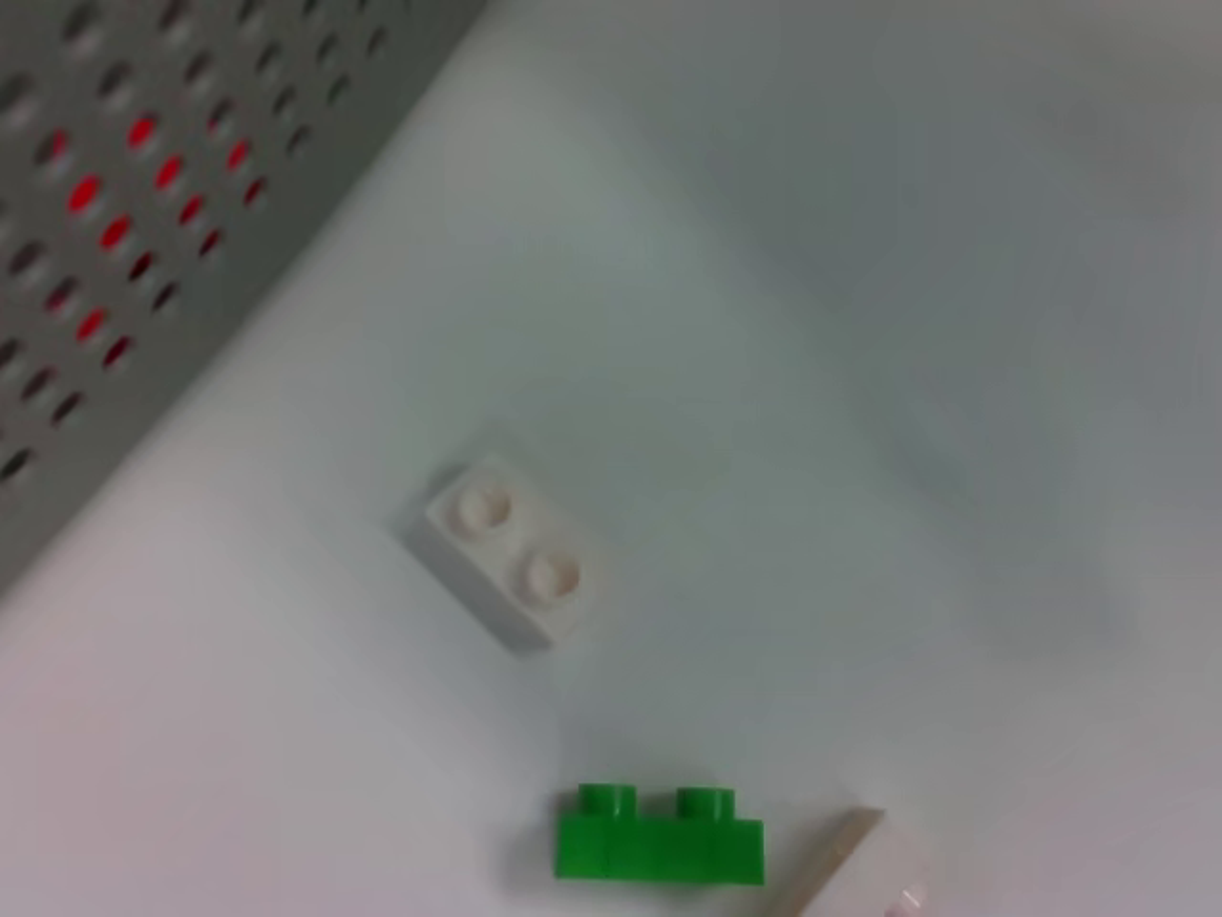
The span of the white block @ 541,564 from edge to edge is 2 cm.
The real-world length of the white block @ 541,564 comes to approximately 3 cm.
The camera's distance to the white block @ 541,564 comes out to 19 cm.
From the green block @ 707,845 to the white block @ 541,564 it is 5 cm.
From the viewpoint of this photo, the green block @ 707,845 is 18 cm away.
